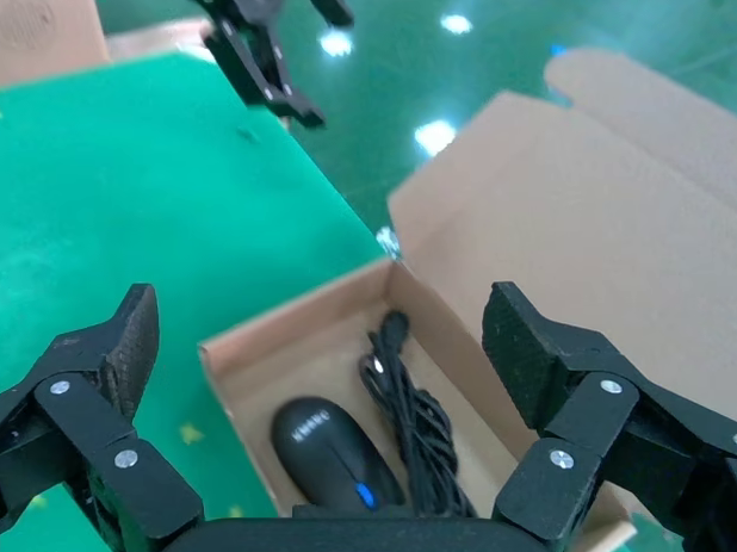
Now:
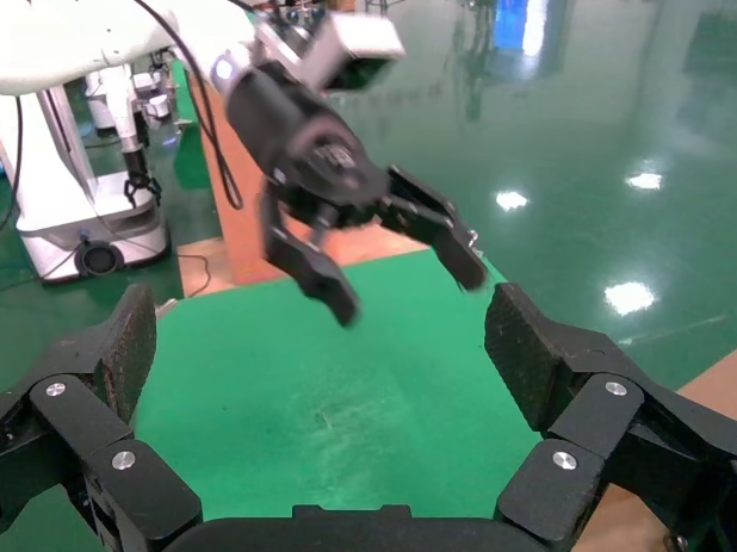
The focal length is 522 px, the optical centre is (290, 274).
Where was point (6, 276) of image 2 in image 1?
out of view
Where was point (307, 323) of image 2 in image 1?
out of view
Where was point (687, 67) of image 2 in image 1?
out of view
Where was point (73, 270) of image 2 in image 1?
out of view
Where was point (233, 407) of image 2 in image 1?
out of view
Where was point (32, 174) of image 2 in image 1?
out of view
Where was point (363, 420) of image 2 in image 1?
[35, 272]
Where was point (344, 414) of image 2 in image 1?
[9, 267]
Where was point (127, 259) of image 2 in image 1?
out of view
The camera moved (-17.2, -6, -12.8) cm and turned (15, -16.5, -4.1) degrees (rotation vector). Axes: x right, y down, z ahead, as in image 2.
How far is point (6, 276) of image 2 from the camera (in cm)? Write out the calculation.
In image 1: out of view, so can't triangulate
Estimated depth ≈ 189.4 cm
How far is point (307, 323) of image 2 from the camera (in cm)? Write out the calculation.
In image 1: out of view, so can't triangulate
Estimated depth ≈ 74.7 cm
